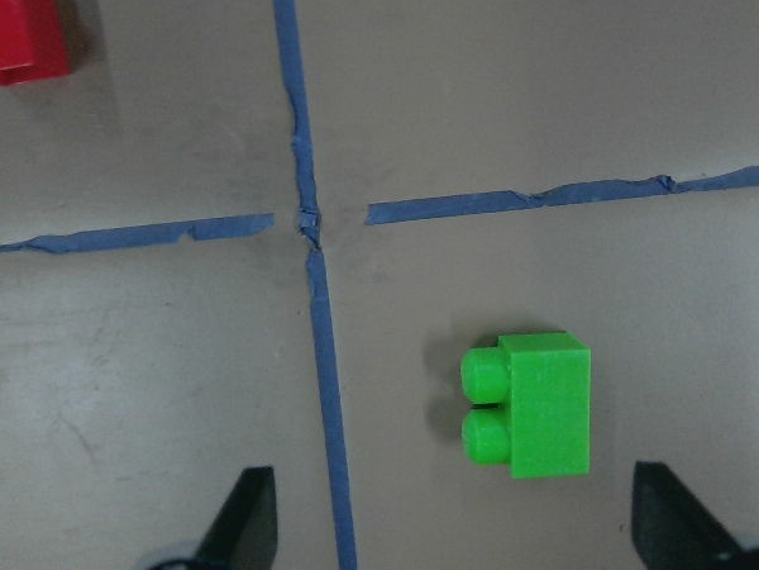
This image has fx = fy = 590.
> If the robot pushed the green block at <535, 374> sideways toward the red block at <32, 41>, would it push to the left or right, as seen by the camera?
Left
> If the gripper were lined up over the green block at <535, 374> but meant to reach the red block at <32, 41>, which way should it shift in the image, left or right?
Left
